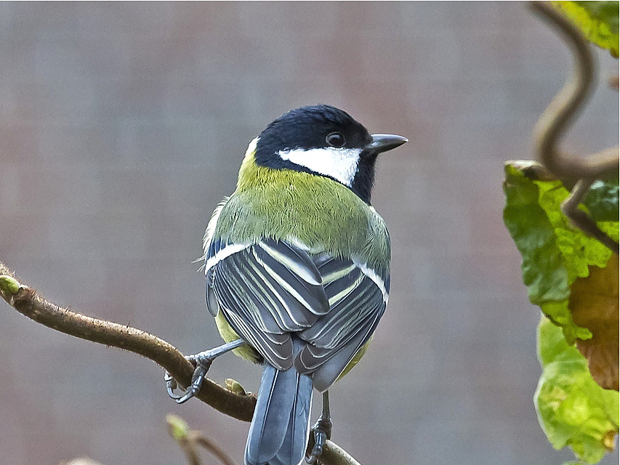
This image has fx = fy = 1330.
**Question:** How far back from the lens is the curved branch @ x=68, y=316?
**Answer:** 431 millimeters

**Question:** How far back from the lens is the yellowing leaf @ x=553, y=240?
**Answer:** 435 millimeters

**Question:** How far back from the lens is the surface at x=277, y=458?
**Answer:** 542 millimeters

**Question:** How far back from the lens is the surface at x=619, y=30?
**Answer:** 411 millimeters

